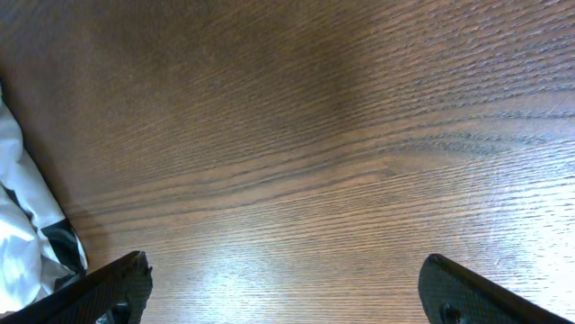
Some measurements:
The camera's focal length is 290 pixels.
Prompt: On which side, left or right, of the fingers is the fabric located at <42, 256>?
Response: left

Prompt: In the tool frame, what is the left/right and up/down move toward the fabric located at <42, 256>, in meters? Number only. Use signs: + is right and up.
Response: -0.217, -0.113

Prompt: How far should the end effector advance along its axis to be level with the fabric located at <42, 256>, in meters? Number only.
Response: 0.126

